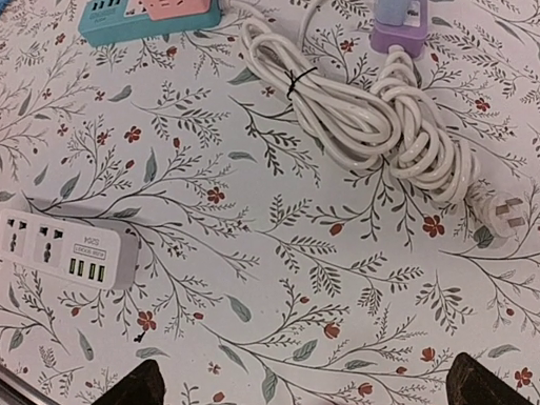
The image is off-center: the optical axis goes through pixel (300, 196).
Input: Vector, fingertips to the white plug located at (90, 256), camera axes x right, y up, z forward, inches.
Output: (-6.8, 0.1, 6.4)
